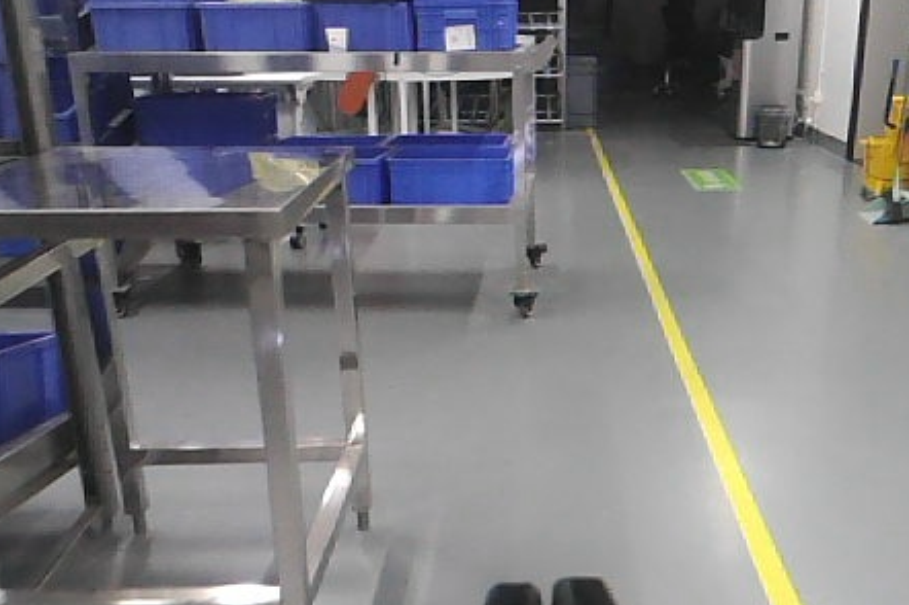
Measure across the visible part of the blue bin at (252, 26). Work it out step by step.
True size ≈ 35.3 cm
Endpoints: (202, 26), (313, 26)
Size in the image = 313 - 202 = 111 px
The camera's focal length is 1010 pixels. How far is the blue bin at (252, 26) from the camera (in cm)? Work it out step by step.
Distance from the camera = focal length * true size / size in the image = 1010 * 35.3 / 111 = 321.2 cm
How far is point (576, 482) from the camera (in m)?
2.298
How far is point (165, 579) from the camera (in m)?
1.924
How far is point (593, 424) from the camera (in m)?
2.612
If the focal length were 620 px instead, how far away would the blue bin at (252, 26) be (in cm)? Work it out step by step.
Distance from the camera = focal length * true size / size in the image = 620 * 35.3 / 111 = 197.2 cm
